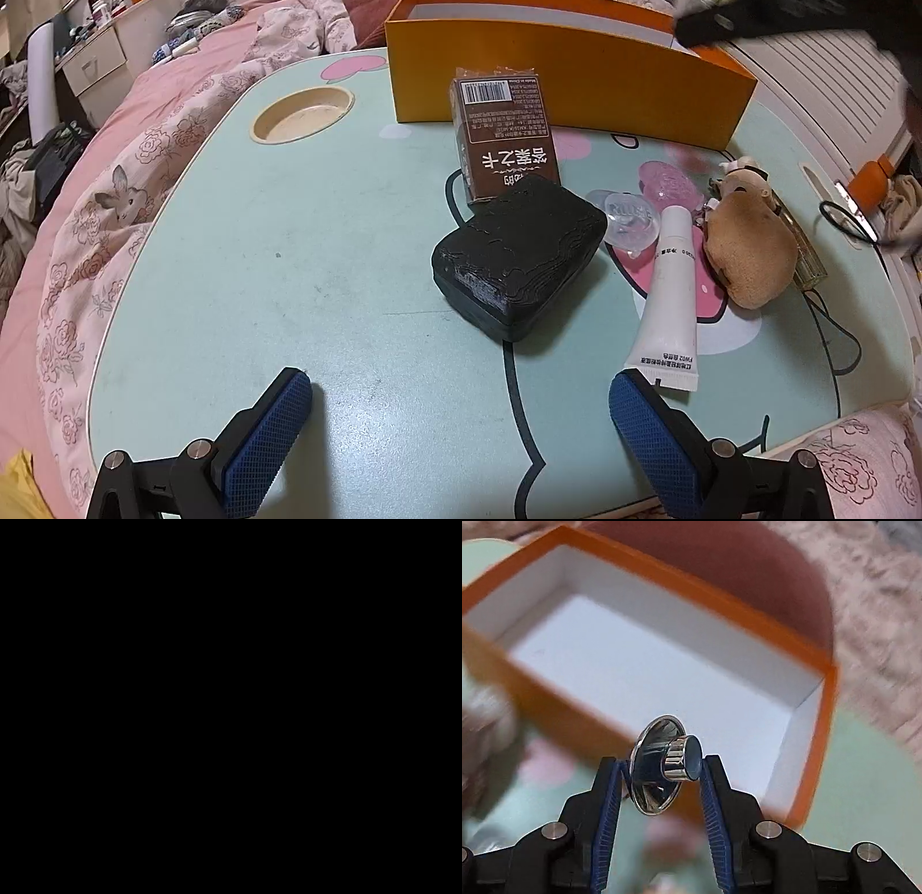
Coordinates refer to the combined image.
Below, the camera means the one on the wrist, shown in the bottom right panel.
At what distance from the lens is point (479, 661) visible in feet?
0.557

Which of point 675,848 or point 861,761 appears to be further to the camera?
point 861,761

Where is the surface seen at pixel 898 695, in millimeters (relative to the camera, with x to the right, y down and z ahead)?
(336, -13, 470)

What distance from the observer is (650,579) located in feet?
0.764

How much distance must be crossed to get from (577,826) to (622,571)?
209mm

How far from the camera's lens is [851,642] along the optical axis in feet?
1.613

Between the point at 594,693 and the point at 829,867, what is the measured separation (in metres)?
0.200

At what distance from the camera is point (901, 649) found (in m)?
0.484

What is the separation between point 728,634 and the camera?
0.241 metres

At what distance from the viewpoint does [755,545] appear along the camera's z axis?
0.948 ft

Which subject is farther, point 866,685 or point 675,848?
point 866,685

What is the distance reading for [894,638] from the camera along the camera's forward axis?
0.487m

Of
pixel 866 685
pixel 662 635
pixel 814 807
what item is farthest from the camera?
pixel 866 685

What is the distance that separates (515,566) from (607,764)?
0.619 feet

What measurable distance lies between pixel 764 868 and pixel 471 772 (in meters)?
0.167

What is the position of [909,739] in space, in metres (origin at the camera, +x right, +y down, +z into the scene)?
(0.344, 0.057, 0.449)

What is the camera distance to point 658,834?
0.198m

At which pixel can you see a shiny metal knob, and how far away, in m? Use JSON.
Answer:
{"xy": [665, 764], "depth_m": 0.119}
